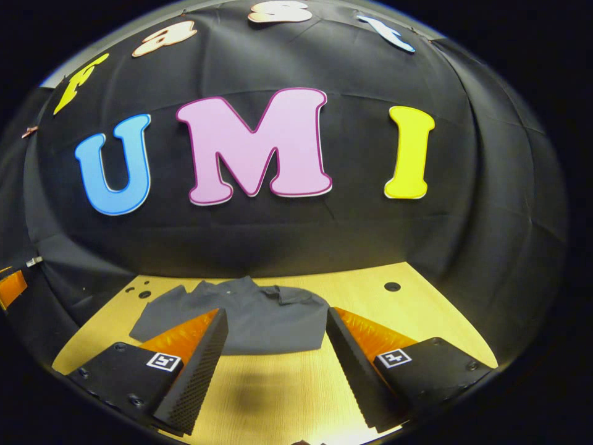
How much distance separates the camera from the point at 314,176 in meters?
0.452

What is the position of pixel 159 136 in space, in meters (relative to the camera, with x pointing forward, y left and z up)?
(0.353, 0.322, 0.243)

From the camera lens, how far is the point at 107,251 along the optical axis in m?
0.503

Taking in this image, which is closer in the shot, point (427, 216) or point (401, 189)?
point (401, 189)

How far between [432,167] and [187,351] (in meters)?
0.661

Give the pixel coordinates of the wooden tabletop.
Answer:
(277, 395)

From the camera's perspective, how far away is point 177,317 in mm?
406

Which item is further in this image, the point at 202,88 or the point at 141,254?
the point at 141,254

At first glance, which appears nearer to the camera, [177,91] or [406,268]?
[177,91]

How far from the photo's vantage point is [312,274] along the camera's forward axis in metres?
0.652

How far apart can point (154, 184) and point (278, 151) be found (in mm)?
334

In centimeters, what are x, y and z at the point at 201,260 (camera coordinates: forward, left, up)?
(57.2, 30.2, -13.9)

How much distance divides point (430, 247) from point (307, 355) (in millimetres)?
610

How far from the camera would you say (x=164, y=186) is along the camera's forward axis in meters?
0.416

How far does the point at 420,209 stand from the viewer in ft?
1.764

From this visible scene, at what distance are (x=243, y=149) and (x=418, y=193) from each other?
499 mm

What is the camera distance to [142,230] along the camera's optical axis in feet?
1.550

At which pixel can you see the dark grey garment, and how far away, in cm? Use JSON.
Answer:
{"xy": [246, 319], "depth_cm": 44.1}

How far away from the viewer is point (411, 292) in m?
0.486
